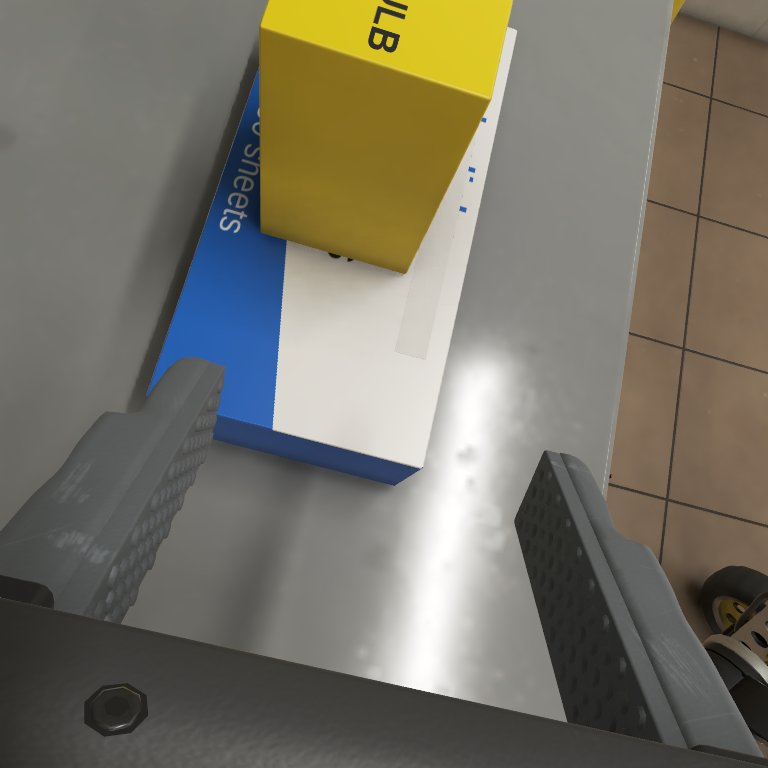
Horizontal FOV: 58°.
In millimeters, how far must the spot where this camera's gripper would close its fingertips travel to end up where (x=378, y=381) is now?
128

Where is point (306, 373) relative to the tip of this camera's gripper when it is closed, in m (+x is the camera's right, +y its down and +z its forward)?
(-0.029, -0.018, 0.123)

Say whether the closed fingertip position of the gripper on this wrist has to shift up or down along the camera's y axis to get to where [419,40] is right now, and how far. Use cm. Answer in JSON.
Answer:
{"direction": "up", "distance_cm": 10.5}

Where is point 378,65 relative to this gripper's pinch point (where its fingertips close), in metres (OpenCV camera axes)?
(0.000, -0.097, 0.029)

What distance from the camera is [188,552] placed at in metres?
0.307

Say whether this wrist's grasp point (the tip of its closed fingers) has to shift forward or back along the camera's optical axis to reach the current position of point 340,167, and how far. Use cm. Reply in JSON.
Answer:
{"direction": "forward", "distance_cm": 7.6}

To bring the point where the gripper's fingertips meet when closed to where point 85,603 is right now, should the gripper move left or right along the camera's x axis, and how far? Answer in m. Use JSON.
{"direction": "left", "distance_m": 0.032}

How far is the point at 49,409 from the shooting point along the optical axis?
1.026ft

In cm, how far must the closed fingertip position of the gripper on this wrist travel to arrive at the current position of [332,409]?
12.2

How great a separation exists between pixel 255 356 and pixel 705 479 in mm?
1221

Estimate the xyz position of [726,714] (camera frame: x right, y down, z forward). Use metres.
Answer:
(0.045, 0.043, 0.091)

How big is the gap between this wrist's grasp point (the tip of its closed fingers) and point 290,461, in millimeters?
179

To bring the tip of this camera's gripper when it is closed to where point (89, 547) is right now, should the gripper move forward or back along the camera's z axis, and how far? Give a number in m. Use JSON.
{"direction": "back", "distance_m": 0.065}

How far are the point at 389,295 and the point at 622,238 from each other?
169 millimetres

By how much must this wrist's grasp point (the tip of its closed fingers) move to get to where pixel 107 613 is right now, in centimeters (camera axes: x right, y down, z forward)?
(-3.5, 1.6, -6.1)

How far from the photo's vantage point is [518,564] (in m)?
0.330

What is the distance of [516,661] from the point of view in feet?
1.046

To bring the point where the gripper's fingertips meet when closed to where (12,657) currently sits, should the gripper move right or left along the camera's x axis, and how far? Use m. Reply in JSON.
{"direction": "left", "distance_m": 0.028}

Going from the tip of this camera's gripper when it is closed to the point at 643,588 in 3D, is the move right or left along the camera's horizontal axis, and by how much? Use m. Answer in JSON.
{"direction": "right", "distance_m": 0.043}

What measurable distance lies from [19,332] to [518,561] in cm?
25.6
